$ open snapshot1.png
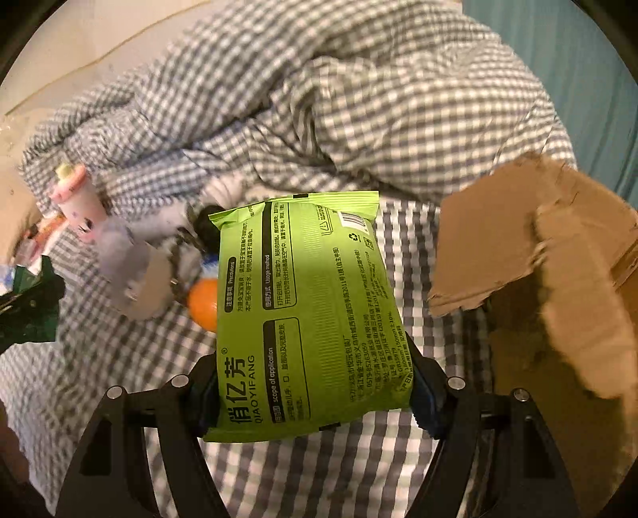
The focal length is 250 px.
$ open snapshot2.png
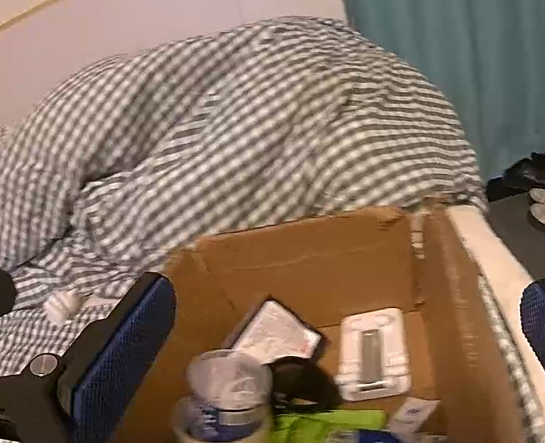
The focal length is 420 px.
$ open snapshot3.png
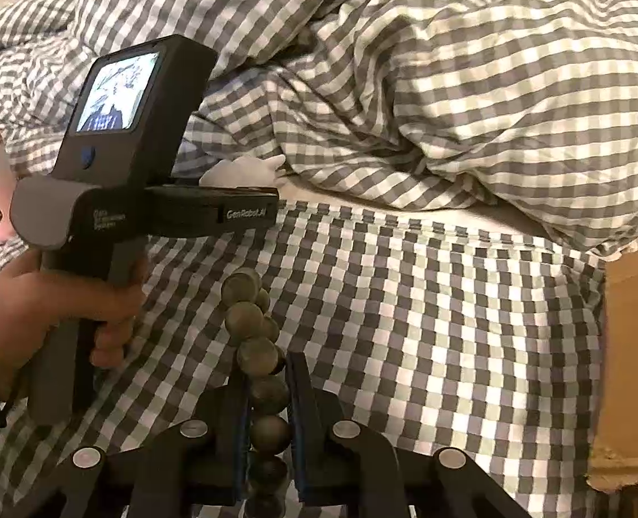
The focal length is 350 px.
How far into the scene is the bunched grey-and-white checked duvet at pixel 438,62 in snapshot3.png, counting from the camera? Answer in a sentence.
The bunched grey-and-white checked duvet at pixel 438,62 in snapshot3.png sits about 18.9 centimetres away.
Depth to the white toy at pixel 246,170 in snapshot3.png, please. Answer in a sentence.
I'd say 26.8 centimetres.
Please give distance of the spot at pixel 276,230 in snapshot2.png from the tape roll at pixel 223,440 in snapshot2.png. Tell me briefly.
Best guess: 19.7 centimetres.
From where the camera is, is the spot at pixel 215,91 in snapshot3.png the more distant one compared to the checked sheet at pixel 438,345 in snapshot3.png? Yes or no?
Yes.
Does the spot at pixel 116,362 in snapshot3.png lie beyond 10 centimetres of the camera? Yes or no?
Yes.
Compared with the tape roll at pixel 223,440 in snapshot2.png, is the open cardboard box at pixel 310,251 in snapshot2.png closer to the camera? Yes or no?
No.
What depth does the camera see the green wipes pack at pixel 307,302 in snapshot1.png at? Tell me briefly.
9.4 centimetres from the camera.
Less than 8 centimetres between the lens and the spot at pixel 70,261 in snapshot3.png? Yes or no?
No.
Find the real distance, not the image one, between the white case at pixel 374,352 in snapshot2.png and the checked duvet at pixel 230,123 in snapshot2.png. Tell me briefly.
About 33.4 centimetres.
